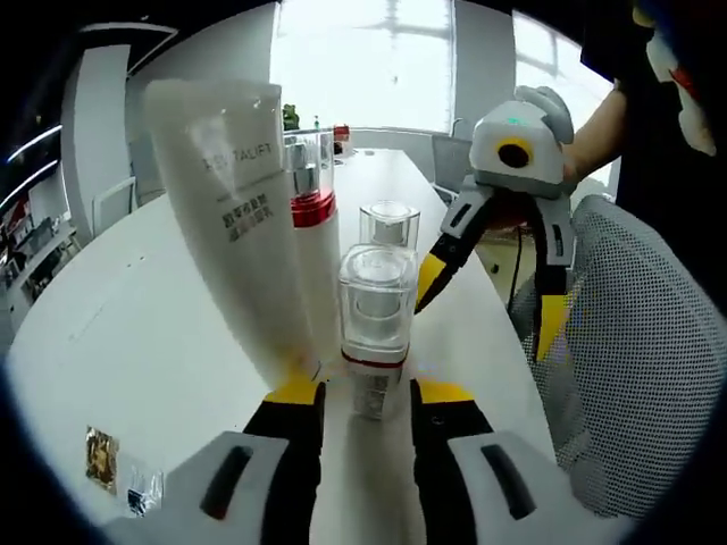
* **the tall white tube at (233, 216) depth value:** 0.064m
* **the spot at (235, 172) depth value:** 0.062m
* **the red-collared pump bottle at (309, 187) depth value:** 0.116m
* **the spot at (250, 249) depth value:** 0.074m
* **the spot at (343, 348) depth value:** 0.097m
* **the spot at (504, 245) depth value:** 2.031m
